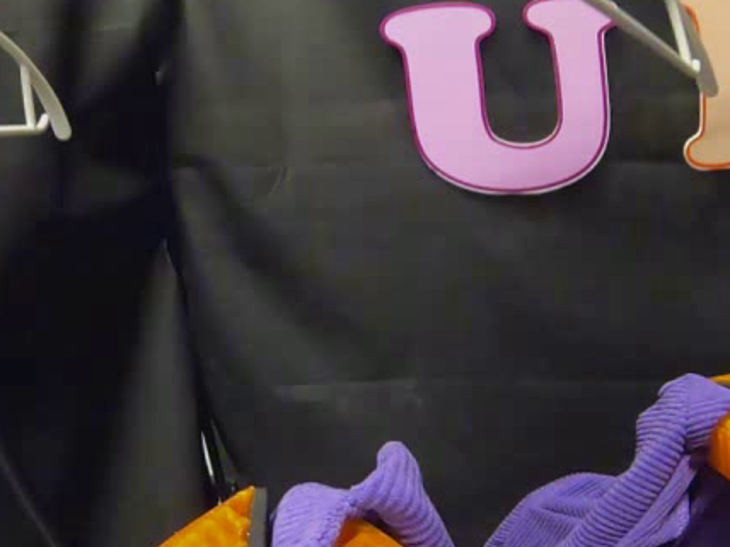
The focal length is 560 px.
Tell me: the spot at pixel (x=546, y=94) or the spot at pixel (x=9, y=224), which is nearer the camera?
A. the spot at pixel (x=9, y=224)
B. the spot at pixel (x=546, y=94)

A

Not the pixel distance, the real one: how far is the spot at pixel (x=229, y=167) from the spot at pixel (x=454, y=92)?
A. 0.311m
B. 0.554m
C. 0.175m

A

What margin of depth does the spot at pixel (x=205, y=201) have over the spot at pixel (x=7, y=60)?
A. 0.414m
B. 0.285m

B

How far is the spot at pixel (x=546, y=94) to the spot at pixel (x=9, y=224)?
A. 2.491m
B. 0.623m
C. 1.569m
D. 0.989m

B

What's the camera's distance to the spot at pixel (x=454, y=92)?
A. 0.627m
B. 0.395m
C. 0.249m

A

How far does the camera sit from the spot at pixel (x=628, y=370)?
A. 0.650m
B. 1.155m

A

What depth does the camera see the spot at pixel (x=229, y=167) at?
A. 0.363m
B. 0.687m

B

